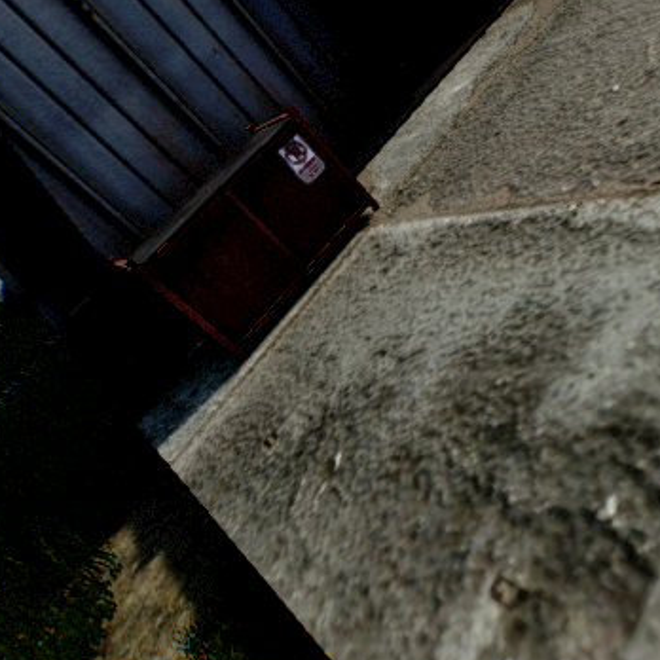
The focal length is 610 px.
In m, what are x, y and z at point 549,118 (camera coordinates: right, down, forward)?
(1.73, -1.67, 4.46)

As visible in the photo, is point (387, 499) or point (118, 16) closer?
point (387, 499)

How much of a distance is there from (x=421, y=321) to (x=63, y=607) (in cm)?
433

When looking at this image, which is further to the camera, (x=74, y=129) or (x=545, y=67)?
(x=74, y=129)

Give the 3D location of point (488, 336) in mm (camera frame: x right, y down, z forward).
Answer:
(859, 31, 3160)

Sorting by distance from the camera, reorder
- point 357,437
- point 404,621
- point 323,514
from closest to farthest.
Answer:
1. point 404,621
2. point 323,514
3. point 357,437

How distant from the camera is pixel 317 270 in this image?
5806mm

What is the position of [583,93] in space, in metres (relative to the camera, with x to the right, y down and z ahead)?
(1.96, -1.83, 4.33)

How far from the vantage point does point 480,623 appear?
6.92ft

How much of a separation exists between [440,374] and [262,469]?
1370 mm

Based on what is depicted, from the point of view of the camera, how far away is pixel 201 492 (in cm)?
435

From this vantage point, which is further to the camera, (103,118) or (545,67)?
(103,118)

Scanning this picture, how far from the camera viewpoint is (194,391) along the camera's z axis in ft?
19.2

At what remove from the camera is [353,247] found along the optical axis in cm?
555

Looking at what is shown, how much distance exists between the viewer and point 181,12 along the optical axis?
6495mm

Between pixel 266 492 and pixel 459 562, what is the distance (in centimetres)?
163

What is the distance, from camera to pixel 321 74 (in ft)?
23.7

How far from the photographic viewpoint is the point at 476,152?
5028 mm

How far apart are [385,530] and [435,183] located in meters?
3.36

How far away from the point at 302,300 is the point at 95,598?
10.5 ft

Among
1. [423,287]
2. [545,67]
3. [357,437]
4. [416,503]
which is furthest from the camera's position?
[545,67]

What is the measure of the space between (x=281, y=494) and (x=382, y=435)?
2.40 feet

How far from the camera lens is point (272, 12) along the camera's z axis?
6.89 metres
